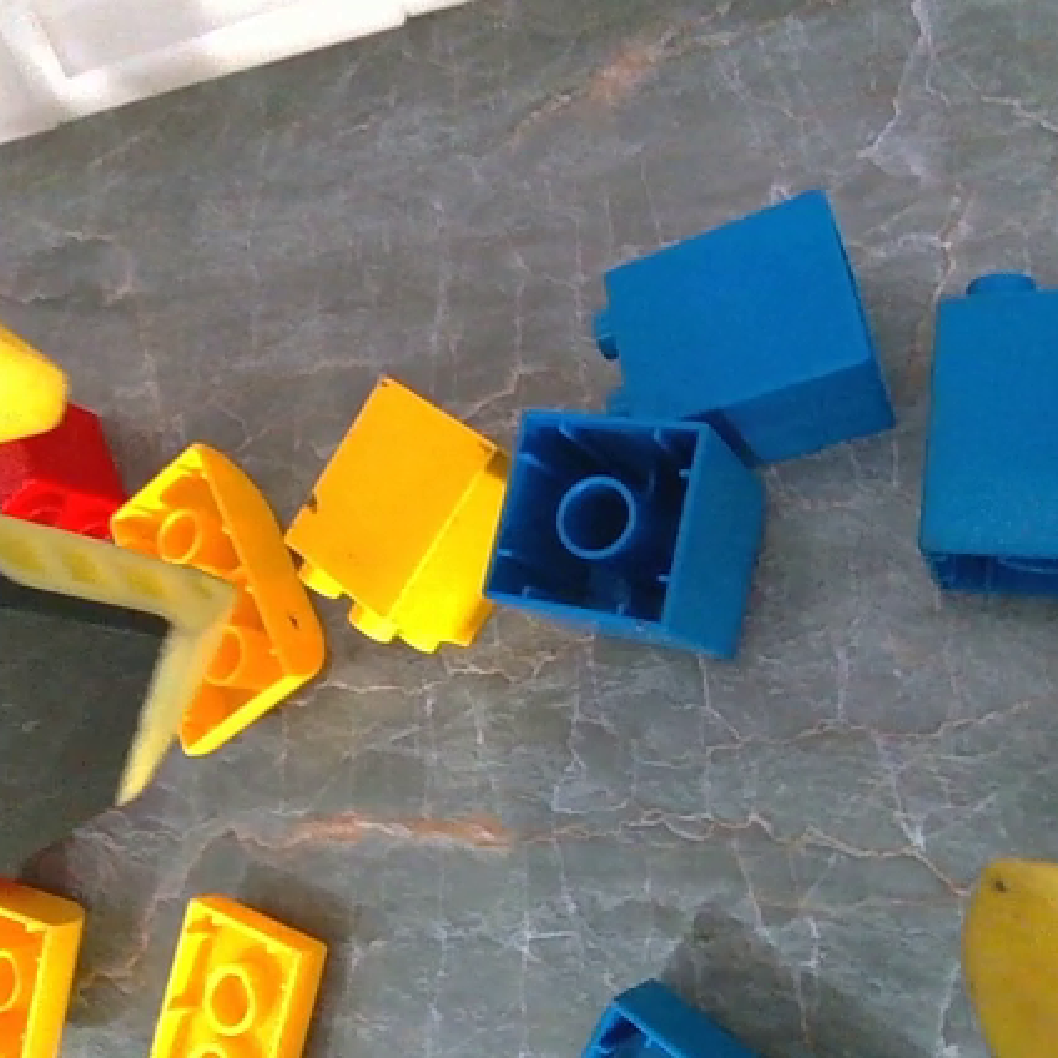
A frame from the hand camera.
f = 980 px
Which way should I push the blue brick at (630, 517) to get it farther from the yellow brick at (393, 530): left or right, from the camera's view? -> right
If the blue brick at (630, 517) slides left in the image, does the sideways gap between it and the yellow brick at (393, 530) get smaller? -> yes
